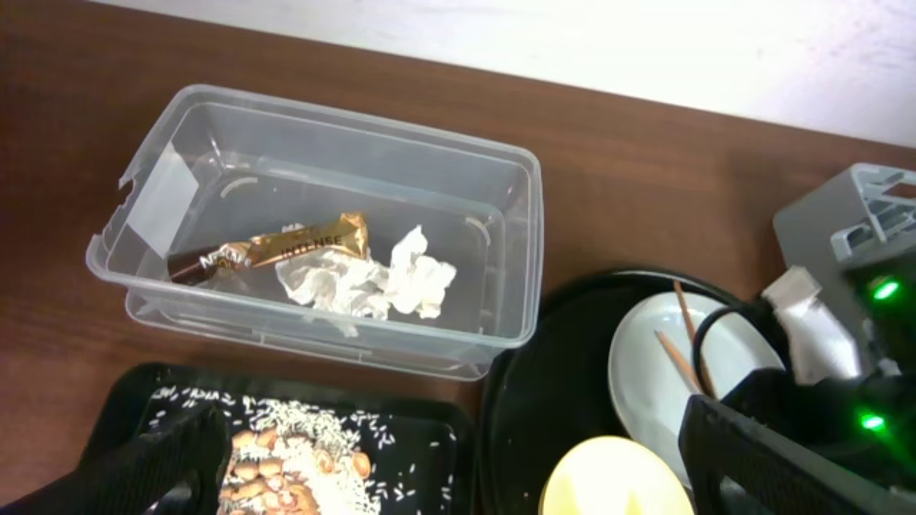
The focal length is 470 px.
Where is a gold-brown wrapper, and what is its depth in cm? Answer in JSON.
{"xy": [341, 235], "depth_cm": 40.5}
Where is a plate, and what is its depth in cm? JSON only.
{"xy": [650, 391], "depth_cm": 43.8}
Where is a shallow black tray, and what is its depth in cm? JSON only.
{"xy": [421, 421], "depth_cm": 39.4}
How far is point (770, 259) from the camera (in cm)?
54.8
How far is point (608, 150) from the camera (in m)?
0.586
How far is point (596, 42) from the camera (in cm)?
57.3
